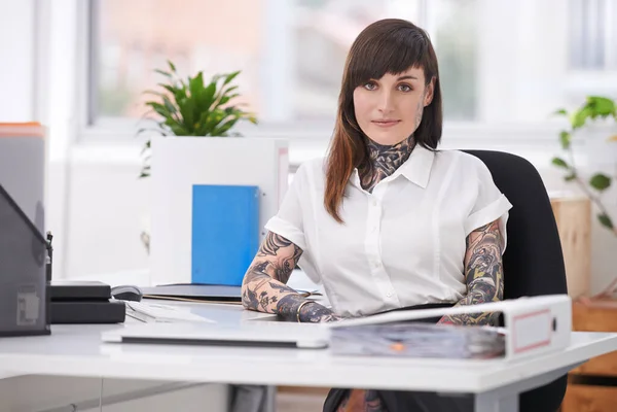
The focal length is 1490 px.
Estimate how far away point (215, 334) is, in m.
2.392
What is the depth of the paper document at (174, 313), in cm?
286.5
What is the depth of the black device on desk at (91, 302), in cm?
275.1
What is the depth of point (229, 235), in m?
3.531
